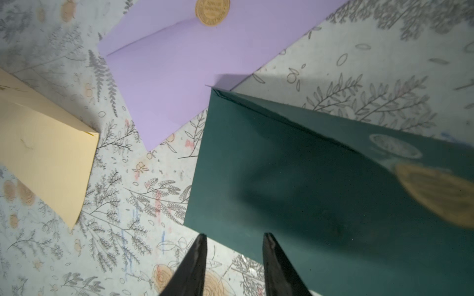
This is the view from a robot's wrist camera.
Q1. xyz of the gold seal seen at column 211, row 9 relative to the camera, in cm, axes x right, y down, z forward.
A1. (-1.8, -9.7, 12.5)

